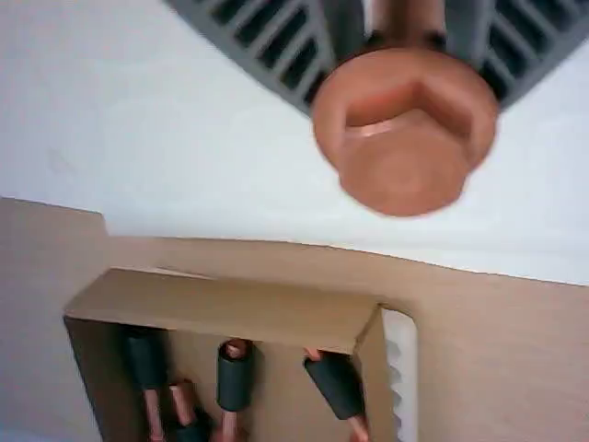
Is the gap between the camera and the spot at x=51, y=269 smaller than 0.4 m? yes
Estimate depth: the spot at x=62, y=215. about 0.275 m
Distance from camera to the spot at x=244, y=244: does it exceed 0.33 m? no
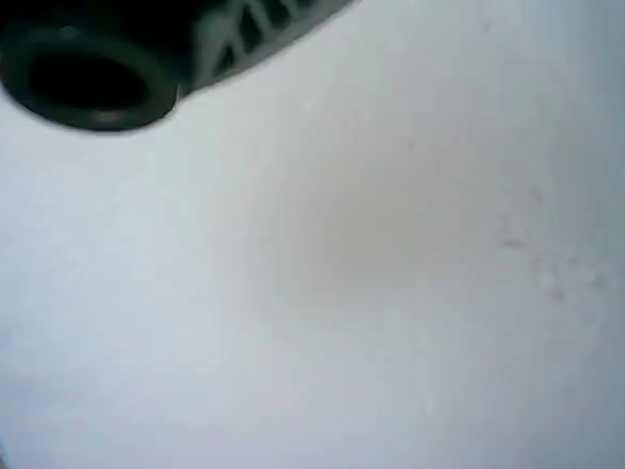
Is the gap between the camera and the spot at x=86, y=425 smaller than 0.36 m? yes
Estimate depth: the spot at x=194, y=462. about 0.220 m
Distance from camera to the spot at x=352, y=425: does it exceed 0.1 m? yes
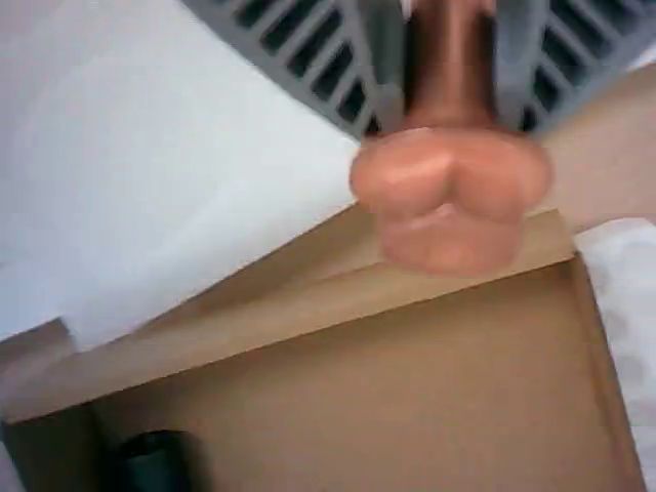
Is the gap between the camera and the spot at x=648, y=355 smaller than 0.11 m? no
Estimate depth: the spot at x=644, y=340. about 0.261 m
Distance from camera to the spot at x=638, y=305: does it exceed 0.51 m? no
